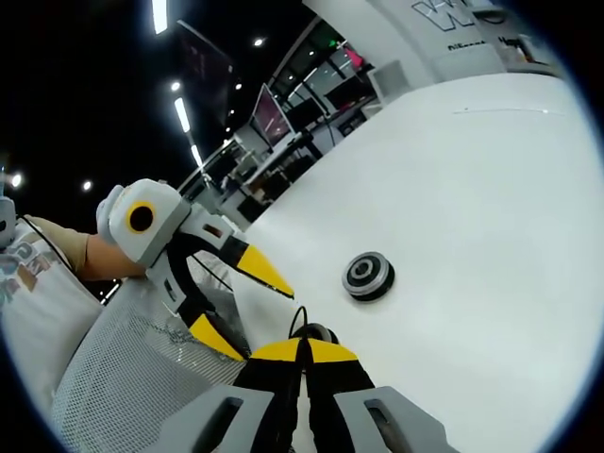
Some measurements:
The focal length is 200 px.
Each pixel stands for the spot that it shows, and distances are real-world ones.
Straight-line distance, pixel x=266, y=136 to pixel x=154, y=229: 85.8 cm.
The distance from pixel x=258, y=279 to pixel x=377, y=310 is 9.5 cm.
In this image, the depth of pixel x=266, y=136 is roughly 84.5 cm.
The 3D distance between pixel x=377, y=149 and pixel x=297, y=171 comes to 230.9 cm.
The camera sees pixel x=297, y=171 at a depth of 256.8 cm.
Weighing pixel x=258, y=279 against pixel x=377, y=149 for camera distance, the nearer is pixel x=258, y=279.
Looking through the camera, pixel x=154, y=229 is about 13.6 cm away.
